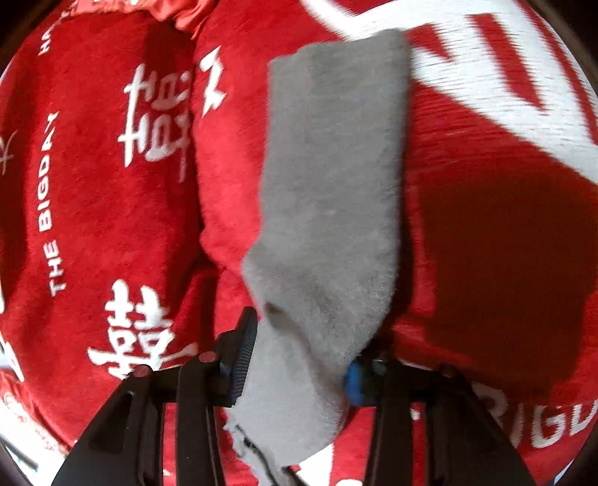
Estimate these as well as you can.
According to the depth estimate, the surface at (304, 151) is 10.6 centimetres from the camera.
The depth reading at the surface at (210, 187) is 22.2 centimetres.
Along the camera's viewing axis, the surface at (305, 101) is 9.5 centimetres out.
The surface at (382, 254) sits 8.9 centimetres from the camera.
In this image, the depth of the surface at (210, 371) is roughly 7.2 centimetres.
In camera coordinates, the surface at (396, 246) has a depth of 8.7 centimetres.
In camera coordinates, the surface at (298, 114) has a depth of 10.1 centimetres.
